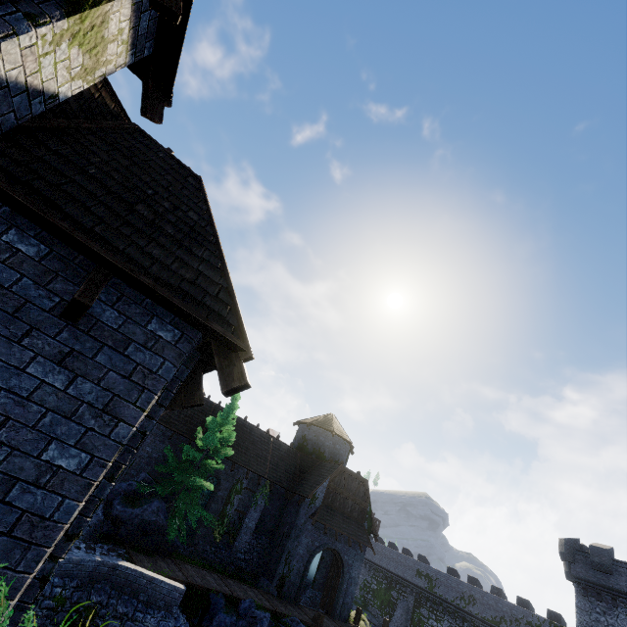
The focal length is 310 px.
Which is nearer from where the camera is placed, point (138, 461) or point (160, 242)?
point (160, 242)

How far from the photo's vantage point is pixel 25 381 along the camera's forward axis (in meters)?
2.95

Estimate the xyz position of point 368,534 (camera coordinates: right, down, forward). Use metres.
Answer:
(4.38, 17.50, 24.83)

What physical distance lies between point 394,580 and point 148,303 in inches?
2209

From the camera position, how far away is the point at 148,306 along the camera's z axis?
3707 millimetres

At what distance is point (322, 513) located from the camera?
22766 millimetres

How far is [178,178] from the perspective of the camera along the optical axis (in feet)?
18.3

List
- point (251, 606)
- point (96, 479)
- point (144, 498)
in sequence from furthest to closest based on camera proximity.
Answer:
point (144, 498), point (251, 606), point (96, 479)

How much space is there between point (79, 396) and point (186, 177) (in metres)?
4.32

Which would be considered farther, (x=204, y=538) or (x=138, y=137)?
(x=204, y=538)

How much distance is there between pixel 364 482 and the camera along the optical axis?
84.9 feet

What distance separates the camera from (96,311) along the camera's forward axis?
134 inches

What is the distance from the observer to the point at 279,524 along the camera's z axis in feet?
79.6

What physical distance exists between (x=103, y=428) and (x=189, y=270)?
6.40ft

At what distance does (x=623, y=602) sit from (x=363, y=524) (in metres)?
22.6

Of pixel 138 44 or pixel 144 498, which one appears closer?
pixel 138 44

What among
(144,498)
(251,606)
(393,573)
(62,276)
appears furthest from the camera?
(393,573)

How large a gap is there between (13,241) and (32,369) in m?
1.33

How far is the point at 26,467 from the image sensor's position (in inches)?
110

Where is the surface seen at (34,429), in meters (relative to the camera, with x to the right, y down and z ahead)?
(-2.58, 1.07, 2.90)

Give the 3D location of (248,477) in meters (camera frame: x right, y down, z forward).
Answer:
(-4.82, 12.13, 23.17)

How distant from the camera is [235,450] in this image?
2386 cm

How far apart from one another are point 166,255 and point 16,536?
2940 millimetres
